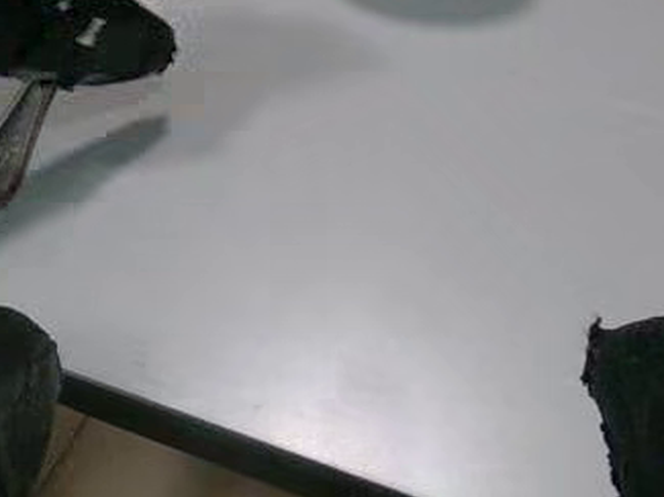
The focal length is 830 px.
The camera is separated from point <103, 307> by 8.4 inches.
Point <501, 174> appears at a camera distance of 10.0 inches.
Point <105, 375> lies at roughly 7.8 inches from the camera.
